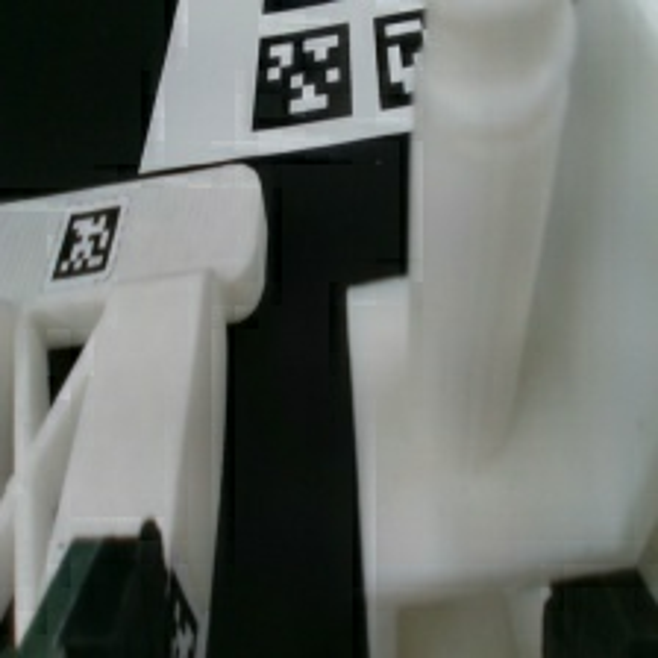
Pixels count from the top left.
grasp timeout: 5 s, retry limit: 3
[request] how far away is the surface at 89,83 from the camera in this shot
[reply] about 0.253 metres
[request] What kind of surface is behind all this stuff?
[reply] a plain black surface
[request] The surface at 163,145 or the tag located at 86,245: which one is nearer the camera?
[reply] the tag located at 86,245
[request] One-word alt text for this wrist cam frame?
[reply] Parts
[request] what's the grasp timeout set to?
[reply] 5 s
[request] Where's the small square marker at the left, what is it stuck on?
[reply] It's stuck on the top bar of the white frame-like part at the left.
